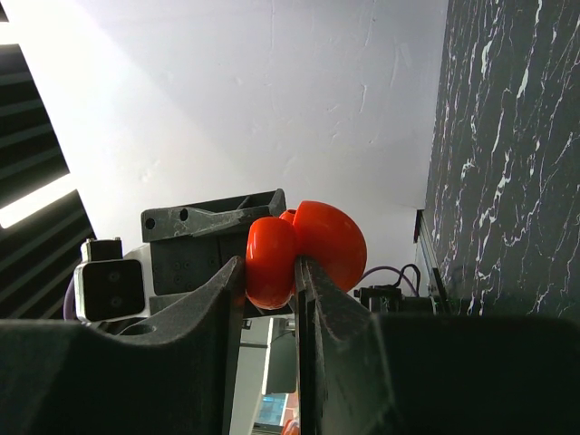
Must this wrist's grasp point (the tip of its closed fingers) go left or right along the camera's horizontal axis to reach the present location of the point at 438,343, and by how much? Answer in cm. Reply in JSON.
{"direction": "right", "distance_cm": 2.2}

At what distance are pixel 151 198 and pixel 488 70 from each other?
0.841 meters

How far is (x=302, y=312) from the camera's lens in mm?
107

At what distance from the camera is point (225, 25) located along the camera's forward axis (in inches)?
28.41

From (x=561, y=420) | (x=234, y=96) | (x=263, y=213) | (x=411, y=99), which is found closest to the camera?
(x=561, y=420)

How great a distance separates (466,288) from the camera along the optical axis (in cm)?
48.1

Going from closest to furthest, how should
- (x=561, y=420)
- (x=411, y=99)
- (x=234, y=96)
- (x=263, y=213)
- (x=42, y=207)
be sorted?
(x=561, y=420), (x=263, y=213), (x=411, y=99), (x=234, y=96), (x=42, y=207)

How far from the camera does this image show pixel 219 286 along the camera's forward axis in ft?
0.336

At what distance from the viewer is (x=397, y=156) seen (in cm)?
79.6

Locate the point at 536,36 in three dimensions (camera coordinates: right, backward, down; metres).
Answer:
(0.209, -0.301, -0.157)

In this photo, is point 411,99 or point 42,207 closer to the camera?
point 411,99

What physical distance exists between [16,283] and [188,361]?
242.1 cm

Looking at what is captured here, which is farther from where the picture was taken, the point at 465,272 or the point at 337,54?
the point at 337,54

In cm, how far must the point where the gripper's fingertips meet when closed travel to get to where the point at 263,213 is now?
3.5

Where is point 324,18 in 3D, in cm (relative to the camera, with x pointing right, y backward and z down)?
(6.6, -68.3, -39.1)

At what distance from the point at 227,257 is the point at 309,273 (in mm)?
140

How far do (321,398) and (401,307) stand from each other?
1.934 ft

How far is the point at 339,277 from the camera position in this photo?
149 millimetres

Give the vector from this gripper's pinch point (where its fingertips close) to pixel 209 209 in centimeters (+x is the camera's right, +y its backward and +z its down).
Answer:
(-4.7, -9.6, -2.4)

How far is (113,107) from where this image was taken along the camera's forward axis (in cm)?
85.8

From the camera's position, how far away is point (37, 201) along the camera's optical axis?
197.4cm

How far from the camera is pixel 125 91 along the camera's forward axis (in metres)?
0.832

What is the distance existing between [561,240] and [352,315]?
252 millimetres

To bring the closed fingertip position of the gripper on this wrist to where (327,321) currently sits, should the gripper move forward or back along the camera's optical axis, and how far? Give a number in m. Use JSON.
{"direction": "back", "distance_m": 0.072}

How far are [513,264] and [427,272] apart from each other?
44.0 cm

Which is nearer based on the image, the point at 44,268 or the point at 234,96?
the point at 234,96

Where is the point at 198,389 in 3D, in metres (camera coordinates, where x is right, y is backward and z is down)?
(-0.016, -0.062, 0.029)
